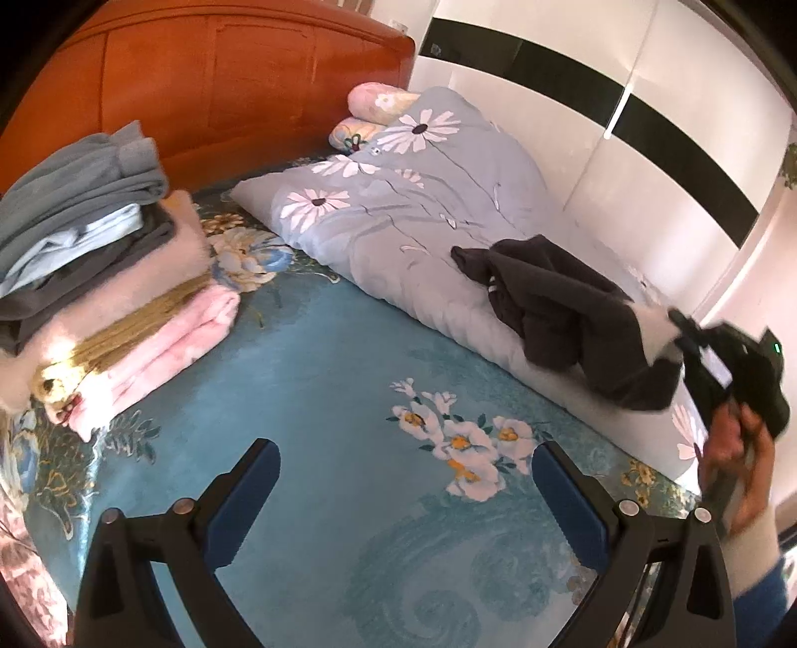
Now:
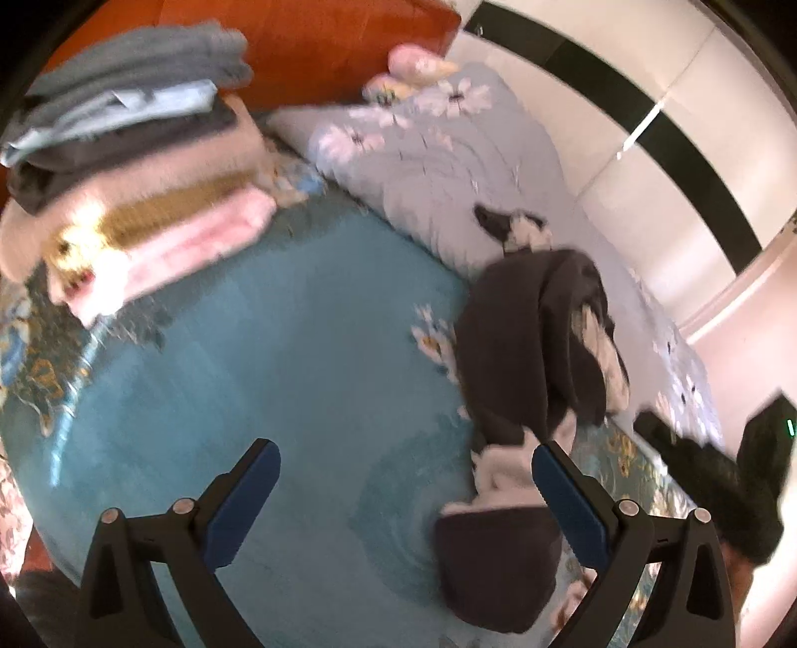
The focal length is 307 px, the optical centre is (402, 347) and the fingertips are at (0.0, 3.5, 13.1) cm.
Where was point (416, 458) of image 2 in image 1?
[403, 545]
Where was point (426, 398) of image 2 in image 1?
[412, 481]
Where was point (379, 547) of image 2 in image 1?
[373, 627]
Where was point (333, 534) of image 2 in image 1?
[326, 617]
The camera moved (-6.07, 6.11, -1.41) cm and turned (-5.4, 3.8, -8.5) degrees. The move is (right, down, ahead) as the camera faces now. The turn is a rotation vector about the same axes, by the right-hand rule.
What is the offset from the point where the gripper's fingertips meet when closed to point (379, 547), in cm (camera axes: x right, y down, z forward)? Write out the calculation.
Match in image 1: (373, 627)
Lens distortion: too large to triangulate
Depth by eye ≈ 24.1 cm
Right of the camera ≈ -2.1 cm
Down from the camera ≈ 18.6 cm
From the fingertips = (right, down, depth) - fingertips = (-2.1, 18.6, 24.1) - (0.0, 3.5, 13.1) = (-2.1, 15.1, 11.0) cm
Is that point where the fingertips would close? no
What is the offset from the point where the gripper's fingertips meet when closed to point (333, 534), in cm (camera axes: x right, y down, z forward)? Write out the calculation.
Match in image 1: (326, 617)
Lens distortion: too large to triangulate
Depth by eye ≈ 23.3 cm
Right of the camera ≈ -6.2 cm
Down from the camera ≈ 16.8 cm
From the fingertips = (right, down, depth) - fingertips = (-6.2, 16.8, 23.3) - (0.0, 3.5, 13.1) = (-6.2, 13.3, 10.2) cm
Is that point where the fingertips would close? no
